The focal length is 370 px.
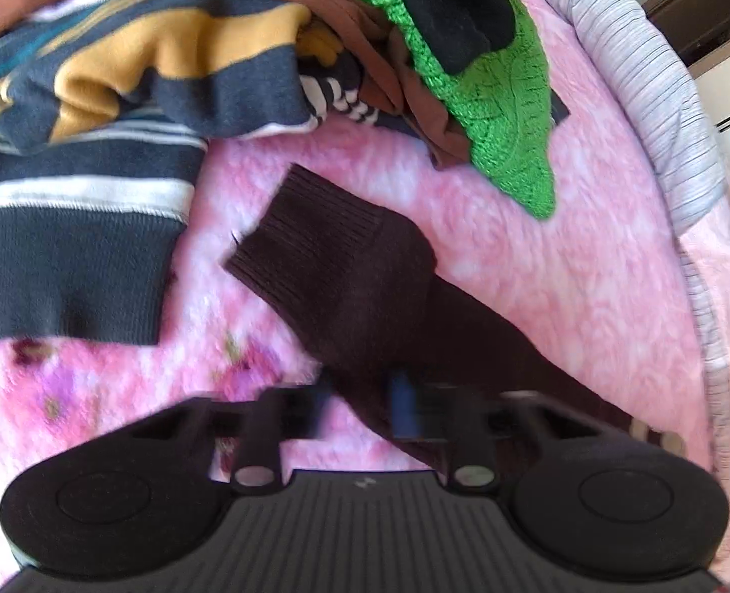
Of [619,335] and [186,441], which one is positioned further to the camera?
[619,335]

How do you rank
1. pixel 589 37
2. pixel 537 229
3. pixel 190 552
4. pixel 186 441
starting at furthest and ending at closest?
1. pixel 589 37
2. pixel 537 229
3. pixel 186 441
4. pixel 190 552

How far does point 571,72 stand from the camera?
1.035ft

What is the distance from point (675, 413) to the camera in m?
0.318

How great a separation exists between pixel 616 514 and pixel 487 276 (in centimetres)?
19.7

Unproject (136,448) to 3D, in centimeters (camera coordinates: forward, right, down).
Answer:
(6.4, -4.8, 3.3)

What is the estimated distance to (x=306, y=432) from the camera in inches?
4.00

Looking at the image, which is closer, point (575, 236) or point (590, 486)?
point (590, 486)

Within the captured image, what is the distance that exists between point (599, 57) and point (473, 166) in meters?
0.400

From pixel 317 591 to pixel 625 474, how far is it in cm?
5.9

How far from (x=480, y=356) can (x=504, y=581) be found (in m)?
0.159

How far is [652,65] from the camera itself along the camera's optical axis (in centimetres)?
33.4

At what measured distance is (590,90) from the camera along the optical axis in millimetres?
329

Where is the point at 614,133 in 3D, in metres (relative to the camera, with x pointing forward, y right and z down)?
(0.331, 0.289, -0.187)

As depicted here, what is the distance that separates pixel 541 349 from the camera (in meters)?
0.240

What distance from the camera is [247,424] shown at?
82 mm

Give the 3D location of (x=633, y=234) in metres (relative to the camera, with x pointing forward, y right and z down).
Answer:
(0.314, 0.282, -0.063)

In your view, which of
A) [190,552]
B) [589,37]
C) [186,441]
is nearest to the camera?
[190,552]

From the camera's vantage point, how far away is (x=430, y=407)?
0.103 metres

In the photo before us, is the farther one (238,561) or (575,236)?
(575,236)

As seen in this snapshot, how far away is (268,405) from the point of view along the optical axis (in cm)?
9.2

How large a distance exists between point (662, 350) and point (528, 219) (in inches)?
9.52

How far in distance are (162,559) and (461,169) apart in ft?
0.847
